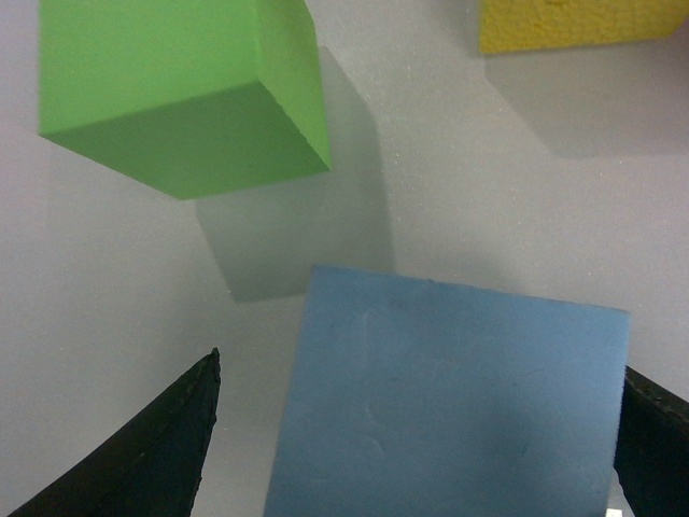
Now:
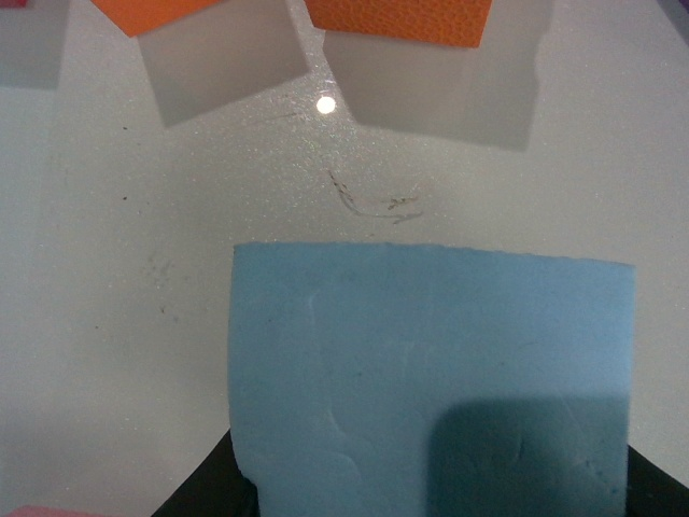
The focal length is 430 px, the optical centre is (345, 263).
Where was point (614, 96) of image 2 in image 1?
out of view
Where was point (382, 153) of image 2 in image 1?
out of view
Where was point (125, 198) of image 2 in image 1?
out of view
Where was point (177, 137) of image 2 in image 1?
out of view
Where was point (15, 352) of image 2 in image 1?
out of view
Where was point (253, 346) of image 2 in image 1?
moved
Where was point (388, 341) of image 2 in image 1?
moved
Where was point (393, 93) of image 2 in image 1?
out of view
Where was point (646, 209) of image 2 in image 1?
out of view
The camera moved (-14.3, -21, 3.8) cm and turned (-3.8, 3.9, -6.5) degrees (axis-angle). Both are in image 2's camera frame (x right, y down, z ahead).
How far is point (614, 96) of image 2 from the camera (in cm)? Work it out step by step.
In image 1: out of view, so can't triangulate
Depth ≈ 14.4 cm
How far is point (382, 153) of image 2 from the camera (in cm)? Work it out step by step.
In image 1: out of view, so can't triangulate
Depth ≈ 15.4 cm
